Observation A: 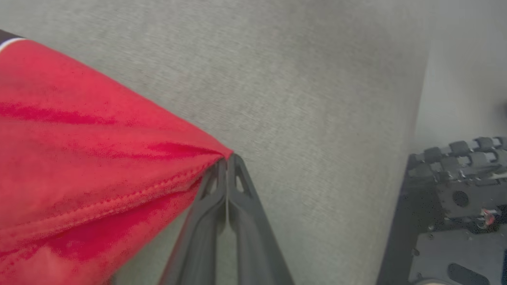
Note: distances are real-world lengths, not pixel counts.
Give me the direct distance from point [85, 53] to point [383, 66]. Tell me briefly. Estimated: 23.3 cm.
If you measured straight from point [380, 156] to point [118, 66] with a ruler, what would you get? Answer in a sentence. I get 19.7 cm.
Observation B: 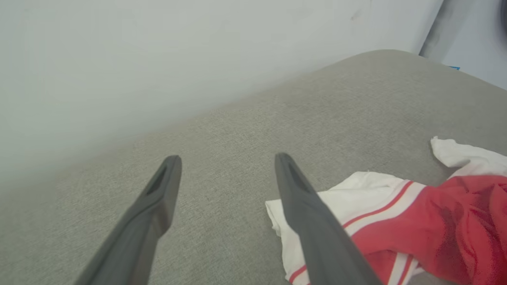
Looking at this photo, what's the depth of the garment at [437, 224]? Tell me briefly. Close to 20.1 cm.
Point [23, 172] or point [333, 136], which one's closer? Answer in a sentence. Point [333, 136] sits closer.
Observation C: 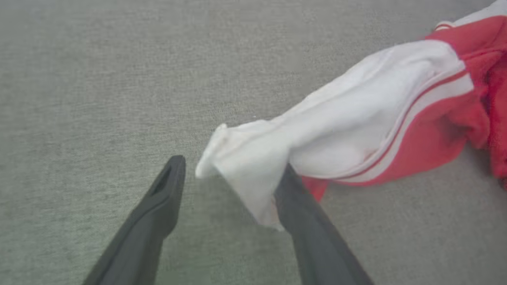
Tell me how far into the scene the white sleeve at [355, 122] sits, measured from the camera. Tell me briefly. 11.1 cm or so.
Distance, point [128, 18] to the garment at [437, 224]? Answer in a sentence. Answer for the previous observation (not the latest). The distance is about 49.3 cm.
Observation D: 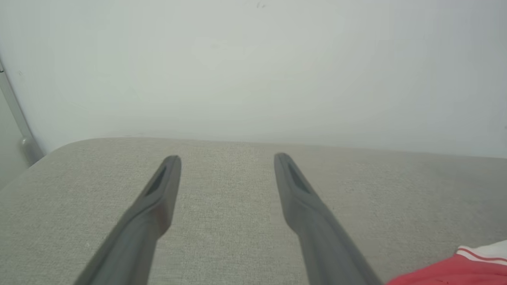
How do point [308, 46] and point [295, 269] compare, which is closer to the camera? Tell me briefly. Going with point [295, 269].
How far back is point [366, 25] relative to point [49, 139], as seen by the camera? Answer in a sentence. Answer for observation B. That's about 31.5 cm.
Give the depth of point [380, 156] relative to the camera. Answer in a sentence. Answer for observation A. It's roughly 16.4 cm from the lens.
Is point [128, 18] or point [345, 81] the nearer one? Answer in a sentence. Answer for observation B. Point [128, 18] sits closer.
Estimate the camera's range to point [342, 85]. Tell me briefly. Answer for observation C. Roughly 13.2 cm.
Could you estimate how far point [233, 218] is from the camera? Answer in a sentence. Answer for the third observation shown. It's about 13.3 cm away.
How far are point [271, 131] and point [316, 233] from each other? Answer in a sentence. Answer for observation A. I'd say 7.0 cm.
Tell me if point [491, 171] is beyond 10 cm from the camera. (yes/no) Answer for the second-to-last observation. Yes.
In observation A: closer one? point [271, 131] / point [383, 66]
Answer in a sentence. The closer one is point [271, 131].
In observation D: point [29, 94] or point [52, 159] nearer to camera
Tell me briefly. Point [52, 159], by the look of it.
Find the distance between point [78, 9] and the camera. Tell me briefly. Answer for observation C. Estimated at 20.1 cm.
